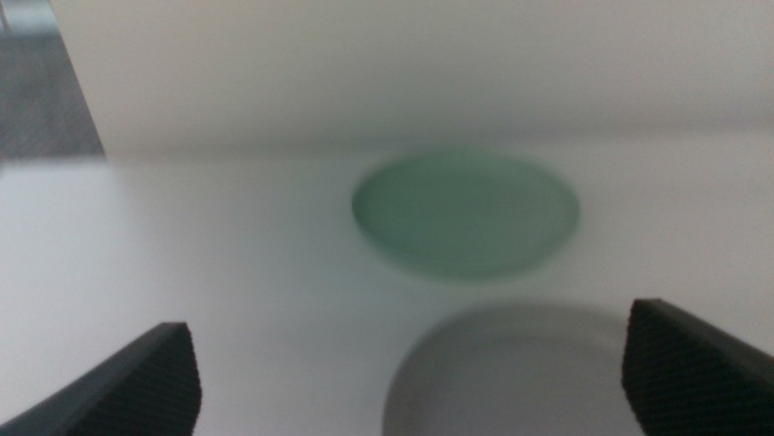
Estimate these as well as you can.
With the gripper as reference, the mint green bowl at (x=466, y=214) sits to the right.
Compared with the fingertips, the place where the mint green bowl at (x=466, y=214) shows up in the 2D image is higher.
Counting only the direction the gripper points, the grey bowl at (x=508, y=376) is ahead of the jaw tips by 17 centimeters.
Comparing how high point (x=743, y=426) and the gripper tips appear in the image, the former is lower.
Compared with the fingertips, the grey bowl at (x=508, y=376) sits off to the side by 7 centimeters to the right.
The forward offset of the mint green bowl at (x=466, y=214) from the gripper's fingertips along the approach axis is 33 centimeters.
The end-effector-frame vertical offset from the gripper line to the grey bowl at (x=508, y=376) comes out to 13 centimeters down.
